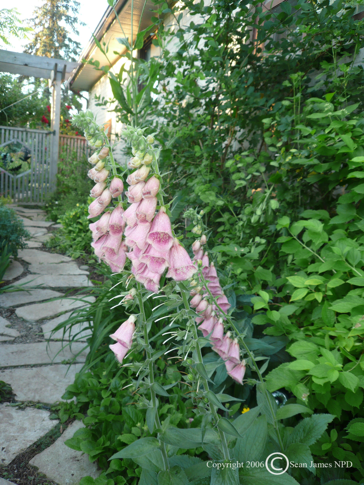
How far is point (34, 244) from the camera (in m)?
5.11
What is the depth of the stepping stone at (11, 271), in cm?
386.3
